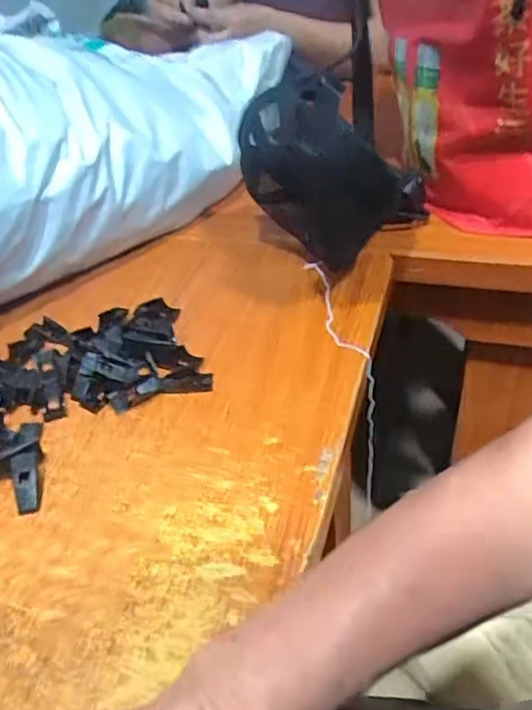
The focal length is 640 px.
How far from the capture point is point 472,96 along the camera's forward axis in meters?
0.576

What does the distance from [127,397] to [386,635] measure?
0.280 metres

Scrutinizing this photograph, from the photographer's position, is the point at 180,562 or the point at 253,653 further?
the point at 180,562

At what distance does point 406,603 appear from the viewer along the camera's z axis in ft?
0.973

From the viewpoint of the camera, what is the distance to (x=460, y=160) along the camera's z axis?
0.615 m

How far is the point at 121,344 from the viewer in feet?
1.730

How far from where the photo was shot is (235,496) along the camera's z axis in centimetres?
42.9

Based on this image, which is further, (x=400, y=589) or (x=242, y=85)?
(x=242, y=85)

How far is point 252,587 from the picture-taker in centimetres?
37.7

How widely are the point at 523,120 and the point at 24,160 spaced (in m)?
0.426

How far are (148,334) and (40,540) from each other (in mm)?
187

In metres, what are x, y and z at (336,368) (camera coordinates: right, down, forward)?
(0.056, 0.011, 0.516)

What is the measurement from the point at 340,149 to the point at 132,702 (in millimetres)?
369

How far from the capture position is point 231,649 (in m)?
0.288

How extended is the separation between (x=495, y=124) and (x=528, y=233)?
0.369ft

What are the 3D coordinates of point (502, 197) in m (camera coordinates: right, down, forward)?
(0.226, -0.150, 0.622)

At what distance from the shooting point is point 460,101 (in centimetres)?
58.9

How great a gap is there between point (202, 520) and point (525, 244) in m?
0.411

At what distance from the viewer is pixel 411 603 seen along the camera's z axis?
297 millimetres

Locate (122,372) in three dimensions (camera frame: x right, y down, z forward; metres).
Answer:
(-0.113, 0.014, 0.505)

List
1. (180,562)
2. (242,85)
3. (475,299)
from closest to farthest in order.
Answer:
(180,562), (475,299), (242,85)

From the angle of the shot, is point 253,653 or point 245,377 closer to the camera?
point 253,653

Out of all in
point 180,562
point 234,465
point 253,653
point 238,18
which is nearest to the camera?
point 253,653
